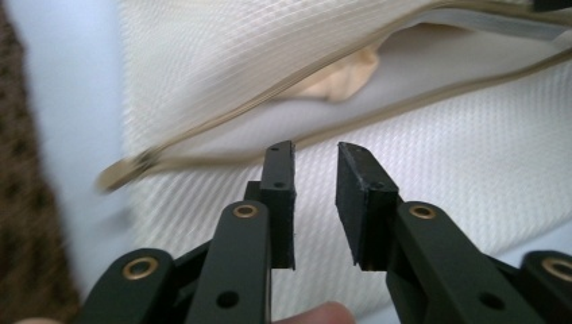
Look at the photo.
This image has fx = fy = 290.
### If you measured straight from the spot at pixel (161, 143) to the spot at pixel (302, 69) with a ruler, what would you get? Use a full sentence.
Going straight from the spot at pixel (161, 143) to the spot at pixel (302, 69) covers 0.08 m.

### If you measured straight from the spot at pixel (200, 288) to the spot at pixel (60, 274) with a ruler, what would you get? Use a full sentence.
Going straight from the spot at pixel (200, 288) to the spot at pixel (60, 274) covers 0.09 m.

### If you measured straight from the spot at pixel (297, 274) to the spot at pixel (153, 172) with a ruler, what would you get? Use a full sentence.
Going straight from the spot at pixel (297, 274) to the spot at pixel (153, 172) covers 0.08 m.

